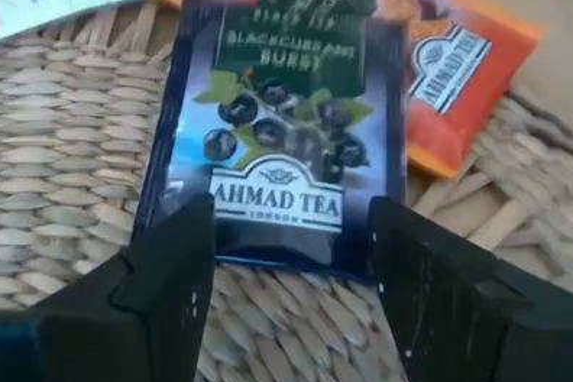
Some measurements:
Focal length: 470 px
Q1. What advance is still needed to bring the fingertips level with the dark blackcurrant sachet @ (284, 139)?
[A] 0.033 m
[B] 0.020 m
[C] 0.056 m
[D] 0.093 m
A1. [B]

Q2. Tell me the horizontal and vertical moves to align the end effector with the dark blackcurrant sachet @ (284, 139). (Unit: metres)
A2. left: 0.001 m, up: 0.016 m

